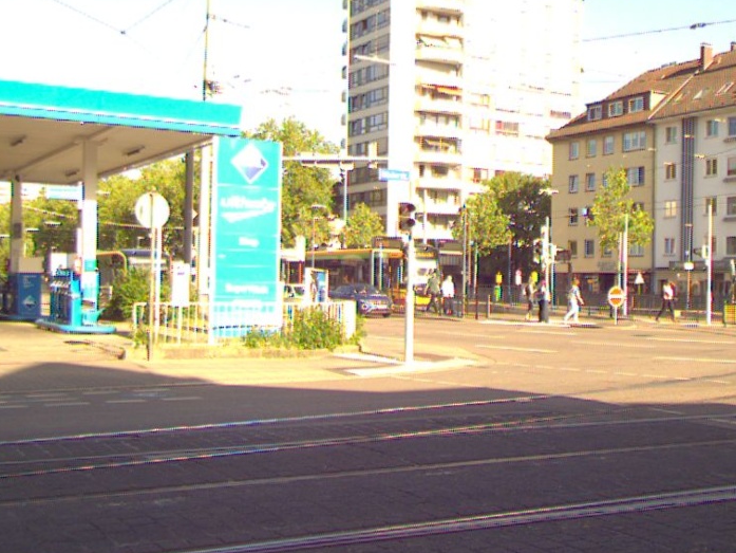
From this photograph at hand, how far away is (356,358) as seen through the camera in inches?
712

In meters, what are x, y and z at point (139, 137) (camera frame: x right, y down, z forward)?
(-5.91, -3.44, 27.04)

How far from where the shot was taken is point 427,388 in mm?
13229

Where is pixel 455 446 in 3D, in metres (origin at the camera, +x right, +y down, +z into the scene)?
(0.71, 1.32, 8.44)

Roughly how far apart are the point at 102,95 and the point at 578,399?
14.6 meters

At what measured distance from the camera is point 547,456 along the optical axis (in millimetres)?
8044

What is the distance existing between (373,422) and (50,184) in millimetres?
35317

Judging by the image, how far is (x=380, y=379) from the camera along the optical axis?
47.9 ft

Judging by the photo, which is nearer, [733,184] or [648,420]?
[648,420]

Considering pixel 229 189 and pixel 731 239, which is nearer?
pixel 229 189

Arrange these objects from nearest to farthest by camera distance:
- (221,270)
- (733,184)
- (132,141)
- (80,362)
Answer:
(80,362)
(221,270)
(132,141)
(733,184)

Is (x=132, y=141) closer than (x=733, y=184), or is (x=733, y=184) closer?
(x=132, y=141)

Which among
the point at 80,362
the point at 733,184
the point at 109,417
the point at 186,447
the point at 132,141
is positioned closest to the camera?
the point at 186,447

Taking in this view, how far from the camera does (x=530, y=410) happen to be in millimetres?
10668

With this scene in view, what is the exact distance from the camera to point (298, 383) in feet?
46.4

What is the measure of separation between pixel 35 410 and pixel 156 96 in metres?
13.7

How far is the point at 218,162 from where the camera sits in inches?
777

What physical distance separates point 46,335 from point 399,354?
25.6 feet

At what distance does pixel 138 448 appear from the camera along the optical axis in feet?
26.9

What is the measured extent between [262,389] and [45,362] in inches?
189

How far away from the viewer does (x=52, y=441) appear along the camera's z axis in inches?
332

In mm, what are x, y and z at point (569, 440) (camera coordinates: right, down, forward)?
(1694, 1323, 8712)

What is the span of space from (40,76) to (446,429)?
15851 mm
